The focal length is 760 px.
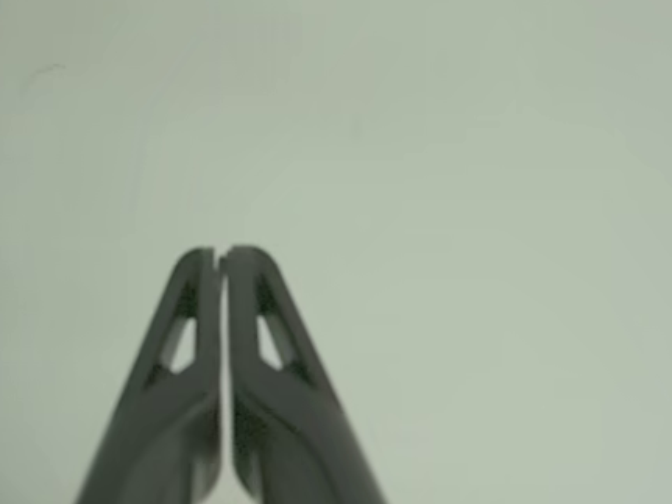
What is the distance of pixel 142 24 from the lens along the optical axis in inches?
21.14

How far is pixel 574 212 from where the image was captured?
2.213ft

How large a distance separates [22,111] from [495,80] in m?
0.37

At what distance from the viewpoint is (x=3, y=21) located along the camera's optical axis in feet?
1.71

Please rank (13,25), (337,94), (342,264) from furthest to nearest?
(342,264) → (337,94) → (13,25)

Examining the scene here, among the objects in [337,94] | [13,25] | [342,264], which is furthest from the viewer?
[342,264]

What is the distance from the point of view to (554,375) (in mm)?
767

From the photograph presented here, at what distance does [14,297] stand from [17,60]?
223 mm

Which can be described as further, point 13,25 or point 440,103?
point 440,103

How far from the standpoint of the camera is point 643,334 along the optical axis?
0.75 meters

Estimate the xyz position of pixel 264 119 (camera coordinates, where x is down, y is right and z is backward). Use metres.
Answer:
(-0.105, -0.056, -0.592)

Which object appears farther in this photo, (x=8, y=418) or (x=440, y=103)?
(x=8, y=418)

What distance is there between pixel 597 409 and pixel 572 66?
0.36 meters

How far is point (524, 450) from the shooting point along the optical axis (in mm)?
818

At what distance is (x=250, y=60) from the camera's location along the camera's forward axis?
564mm

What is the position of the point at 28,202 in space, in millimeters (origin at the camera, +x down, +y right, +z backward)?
(-41, -254, -600)

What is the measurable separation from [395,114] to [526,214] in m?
0.15

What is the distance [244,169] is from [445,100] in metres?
0.17

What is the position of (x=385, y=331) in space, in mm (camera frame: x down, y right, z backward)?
(72, 43, -717)

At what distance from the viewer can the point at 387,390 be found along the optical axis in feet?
2.48

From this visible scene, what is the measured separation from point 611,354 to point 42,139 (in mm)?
551

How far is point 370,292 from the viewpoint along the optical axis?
0.69 m
